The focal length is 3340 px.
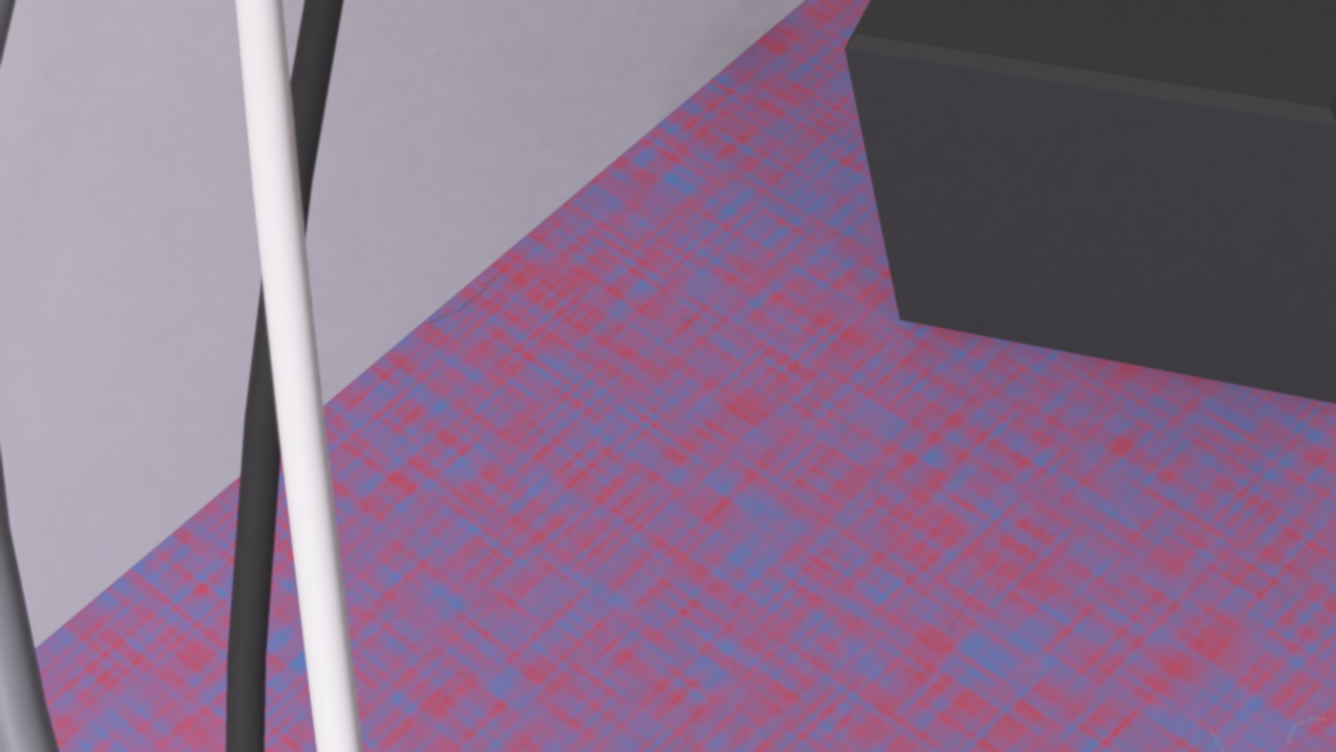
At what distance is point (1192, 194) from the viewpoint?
0.591 meters

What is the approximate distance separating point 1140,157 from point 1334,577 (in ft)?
0.271

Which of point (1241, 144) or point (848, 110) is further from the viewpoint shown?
point (848, 110)

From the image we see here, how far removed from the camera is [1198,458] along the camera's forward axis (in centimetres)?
61.8

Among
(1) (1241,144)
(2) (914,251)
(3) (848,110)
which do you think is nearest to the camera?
(1) (1241,144)

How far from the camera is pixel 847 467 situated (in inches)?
24.92

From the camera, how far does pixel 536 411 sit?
25.88 inches

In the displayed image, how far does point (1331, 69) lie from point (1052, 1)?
5.3cm

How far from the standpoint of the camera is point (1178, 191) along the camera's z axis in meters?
0.592

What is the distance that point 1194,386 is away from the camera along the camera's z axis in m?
0.630

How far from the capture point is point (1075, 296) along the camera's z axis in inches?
24.62

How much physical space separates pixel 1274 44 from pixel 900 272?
0.096m

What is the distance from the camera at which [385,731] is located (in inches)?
24.11

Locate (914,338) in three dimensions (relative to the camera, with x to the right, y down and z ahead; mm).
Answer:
(48, -7, 651)

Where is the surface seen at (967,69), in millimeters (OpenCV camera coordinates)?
(53, -54, 590)

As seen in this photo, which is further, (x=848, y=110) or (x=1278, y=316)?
(x=848, y=110)

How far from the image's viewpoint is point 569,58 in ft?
2.214

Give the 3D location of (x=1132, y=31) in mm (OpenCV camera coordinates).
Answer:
(81, -60, 585)

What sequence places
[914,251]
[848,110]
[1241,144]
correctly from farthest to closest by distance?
1. [848,110]
2. [914,251]
3. [1241,144]

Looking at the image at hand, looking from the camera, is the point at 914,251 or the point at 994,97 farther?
the point at 914,251

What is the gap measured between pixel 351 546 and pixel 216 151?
3.24 inches

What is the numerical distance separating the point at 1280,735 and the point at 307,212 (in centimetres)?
22.9

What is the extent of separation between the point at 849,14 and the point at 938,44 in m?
0.126
